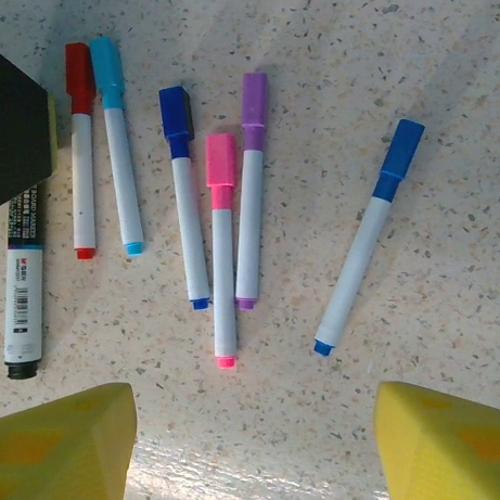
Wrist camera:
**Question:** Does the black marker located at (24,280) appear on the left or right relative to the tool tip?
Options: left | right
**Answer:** left

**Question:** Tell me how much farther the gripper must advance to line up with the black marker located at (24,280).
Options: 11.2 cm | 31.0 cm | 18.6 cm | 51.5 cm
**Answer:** 11.2 cm

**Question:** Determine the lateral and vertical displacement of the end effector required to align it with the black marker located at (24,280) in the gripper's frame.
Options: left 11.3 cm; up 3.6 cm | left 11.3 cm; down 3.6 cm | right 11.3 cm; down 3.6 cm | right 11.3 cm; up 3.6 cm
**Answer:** left 11.3 cm; down 3.6 cm

